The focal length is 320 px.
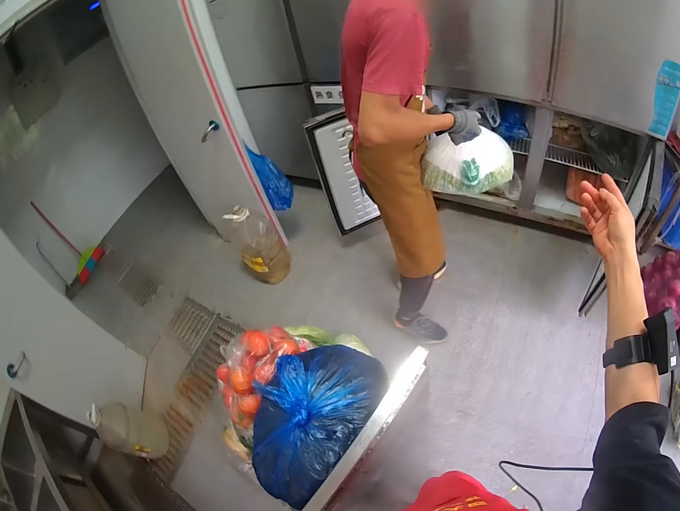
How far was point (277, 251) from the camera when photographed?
1790mm

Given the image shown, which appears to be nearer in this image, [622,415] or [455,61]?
[622,415]

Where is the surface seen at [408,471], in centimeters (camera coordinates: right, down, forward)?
(25.8, 92.5, 112.8)

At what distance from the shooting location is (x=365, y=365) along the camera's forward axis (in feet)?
2.558

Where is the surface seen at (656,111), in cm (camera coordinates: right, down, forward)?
(128.1, -61.7, 73.4)

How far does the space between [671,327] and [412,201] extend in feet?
2.562

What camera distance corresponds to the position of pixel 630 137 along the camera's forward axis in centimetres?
108.8

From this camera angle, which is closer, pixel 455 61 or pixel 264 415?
pixel 264 415

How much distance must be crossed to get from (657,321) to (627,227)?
0.139 m

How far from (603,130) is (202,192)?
7.668 feet

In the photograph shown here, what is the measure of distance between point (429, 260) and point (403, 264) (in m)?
0.098

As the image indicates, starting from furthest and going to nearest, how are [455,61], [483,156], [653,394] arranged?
[455,61] → [483,156] → [653,394]

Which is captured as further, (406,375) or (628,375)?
(406,375)

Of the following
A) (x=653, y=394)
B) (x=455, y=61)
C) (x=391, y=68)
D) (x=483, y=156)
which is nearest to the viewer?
(x=653, y=394)

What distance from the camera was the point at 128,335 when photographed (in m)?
2.171

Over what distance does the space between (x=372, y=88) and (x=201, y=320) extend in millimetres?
1830

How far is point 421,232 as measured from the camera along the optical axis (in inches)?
39.50

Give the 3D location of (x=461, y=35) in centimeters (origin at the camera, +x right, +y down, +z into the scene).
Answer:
(67.7, -134.2, 151.3)

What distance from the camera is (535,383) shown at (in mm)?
1233

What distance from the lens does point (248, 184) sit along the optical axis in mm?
1610

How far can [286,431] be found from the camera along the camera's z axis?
673 millimetres

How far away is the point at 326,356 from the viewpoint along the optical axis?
31.24 inches

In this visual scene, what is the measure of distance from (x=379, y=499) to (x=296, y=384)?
88.2 centimetres
